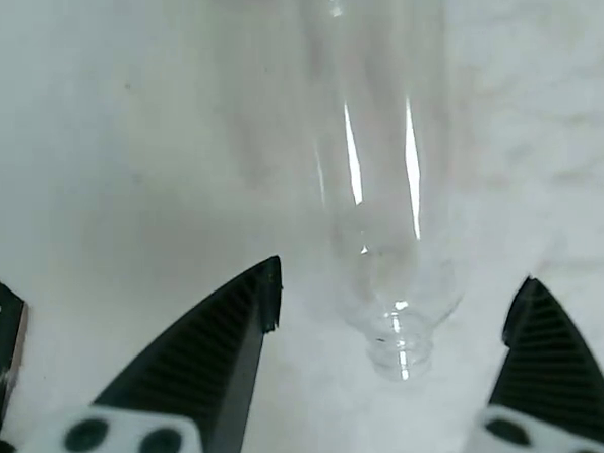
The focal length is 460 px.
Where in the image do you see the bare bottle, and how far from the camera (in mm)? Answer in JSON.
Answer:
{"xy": [389, 238], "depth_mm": 157}

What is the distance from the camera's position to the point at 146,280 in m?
0.165

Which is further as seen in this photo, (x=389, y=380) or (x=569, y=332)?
(x=389, y=380)

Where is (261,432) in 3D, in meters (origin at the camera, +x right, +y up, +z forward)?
(-0.015, -0.080, 0.179)

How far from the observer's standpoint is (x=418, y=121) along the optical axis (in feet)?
0.483

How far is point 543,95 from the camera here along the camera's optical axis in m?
0.141

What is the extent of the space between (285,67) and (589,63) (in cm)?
9.4

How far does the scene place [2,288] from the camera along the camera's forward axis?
6.78 inches

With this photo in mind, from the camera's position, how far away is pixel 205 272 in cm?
16.2

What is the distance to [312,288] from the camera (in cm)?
16.2

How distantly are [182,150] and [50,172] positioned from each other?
0.159 feet

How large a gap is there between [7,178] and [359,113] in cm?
12.2

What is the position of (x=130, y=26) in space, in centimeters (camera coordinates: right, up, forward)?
(-5.2, 6.1, 14.1)

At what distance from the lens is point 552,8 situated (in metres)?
0.135

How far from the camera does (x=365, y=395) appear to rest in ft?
0.563

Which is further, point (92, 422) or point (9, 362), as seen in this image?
point (9, 362)

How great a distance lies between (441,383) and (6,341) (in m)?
0.164
